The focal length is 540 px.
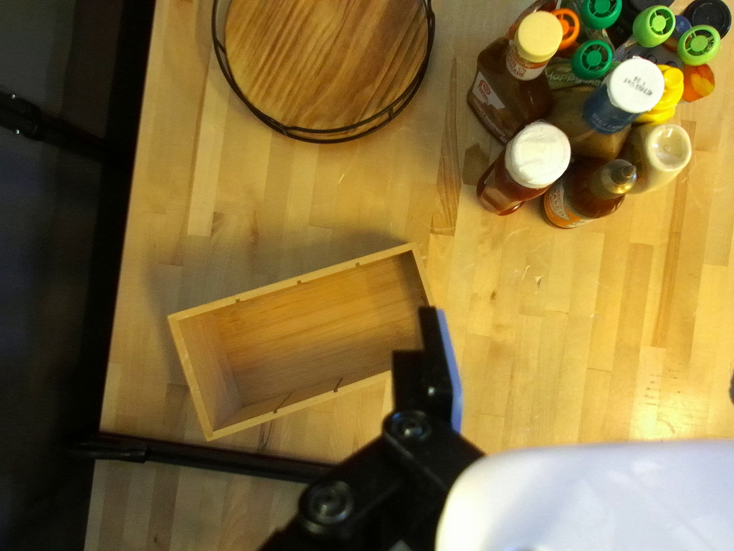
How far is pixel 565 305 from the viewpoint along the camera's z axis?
1.991 ft

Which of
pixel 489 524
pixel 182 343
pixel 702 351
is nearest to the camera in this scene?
pixel 489 524

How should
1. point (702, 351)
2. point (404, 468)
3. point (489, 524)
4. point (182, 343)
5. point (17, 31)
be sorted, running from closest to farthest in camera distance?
point (489, 524) → point (404, 468) → point (182, 343) → point (702, 351) → point (17, 31)

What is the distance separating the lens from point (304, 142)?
0.626 m

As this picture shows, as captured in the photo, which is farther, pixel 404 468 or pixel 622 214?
pixel 622 214

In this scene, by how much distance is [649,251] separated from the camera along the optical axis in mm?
604

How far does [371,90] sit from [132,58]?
439 mm

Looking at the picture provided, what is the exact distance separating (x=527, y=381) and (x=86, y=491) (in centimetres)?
54.1

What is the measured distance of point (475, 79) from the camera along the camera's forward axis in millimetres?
563

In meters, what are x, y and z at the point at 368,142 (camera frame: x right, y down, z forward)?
(0.002, -0.154, 0.622)

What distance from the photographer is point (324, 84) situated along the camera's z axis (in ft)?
1.977

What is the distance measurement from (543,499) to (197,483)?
24.78 inches

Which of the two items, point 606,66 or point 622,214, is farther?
point 622,214

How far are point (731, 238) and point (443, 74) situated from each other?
1.234ft

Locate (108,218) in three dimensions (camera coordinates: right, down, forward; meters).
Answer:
(-0.394, -0.087, 0.825)

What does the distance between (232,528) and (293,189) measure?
1.314 feet

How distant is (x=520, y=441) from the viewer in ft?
1.987

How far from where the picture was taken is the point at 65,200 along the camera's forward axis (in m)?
0.753

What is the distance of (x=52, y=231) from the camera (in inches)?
28.79

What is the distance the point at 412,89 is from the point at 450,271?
0.209 metres

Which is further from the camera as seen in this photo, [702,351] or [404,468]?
[702,351]

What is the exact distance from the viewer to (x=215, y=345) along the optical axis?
0.583 metres

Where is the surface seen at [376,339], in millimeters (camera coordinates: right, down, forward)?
(12, 73, 609)
